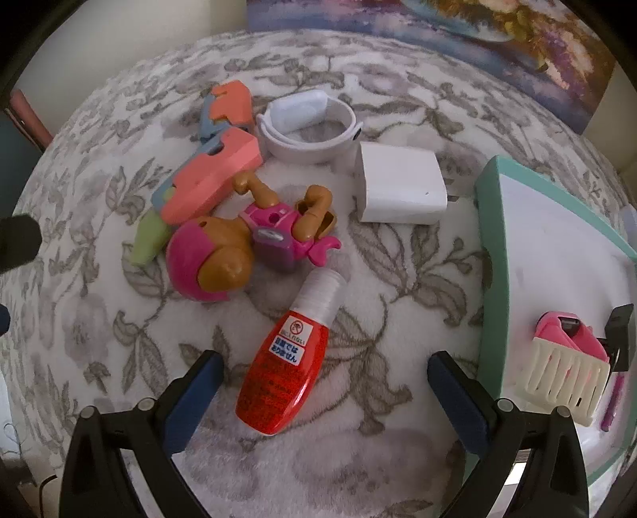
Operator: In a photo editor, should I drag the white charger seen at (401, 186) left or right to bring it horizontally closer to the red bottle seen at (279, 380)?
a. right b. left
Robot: b
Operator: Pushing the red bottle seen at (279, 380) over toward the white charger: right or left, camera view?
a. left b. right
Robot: b
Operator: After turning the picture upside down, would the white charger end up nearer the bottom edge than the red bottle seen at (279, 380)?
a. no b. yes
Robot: b
